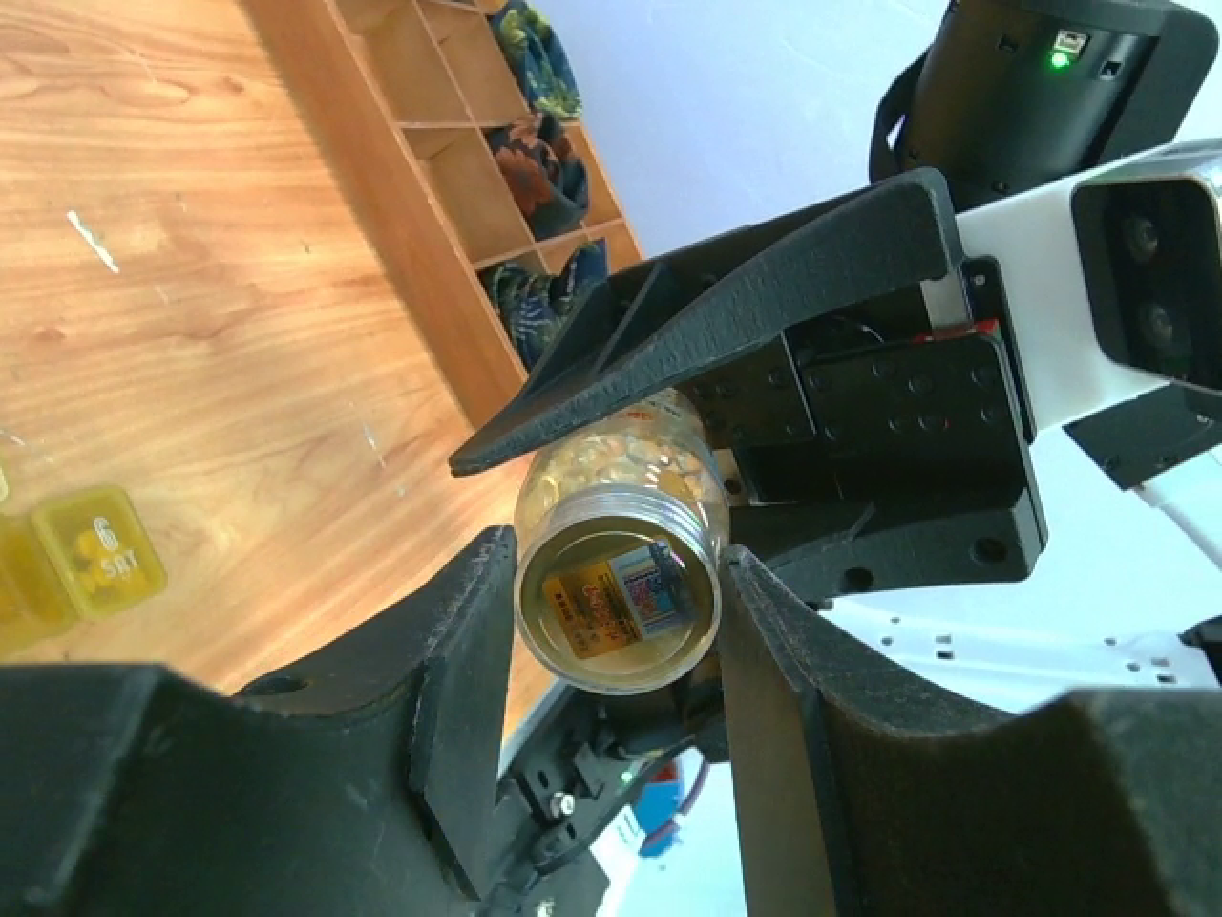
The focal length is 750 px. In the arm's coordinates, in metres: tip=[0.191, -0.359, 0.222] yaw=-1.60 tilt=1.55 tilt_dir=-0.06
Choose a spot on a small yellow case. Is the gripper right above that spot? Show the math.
Small yellow case: pixel (90, 533)
Going straight down, the gripper lands at: (97, 731)
Offset right in the image ~ -0.036 m
Offset up in the image ~ 0.049 m
Image right, in the arm's axes = (cos(yaw), sin(yaw)) = (cos(-1.60), sin(-1.60)) = (-0.029, -1.000)
Image up, in the arm's axes = (-sin(yaw), cos(yaw)) = (1.000, -0.029)
Move = offset right * image right + offset up * image up = -0.036 * (-0.029, -1.000) + 0.049 * (1.000, -0.029) = (0.050, 0.035) m
Target = tip + move = (0.191, -0.359) + (0.050, 0.035) = (0.241, -0.324) m
Length of the move = sqrt(0.050**2 + 0.035**2) = 0.061 m
Lined up (within 0.02 m)? 0.061 >= 0.02, so no
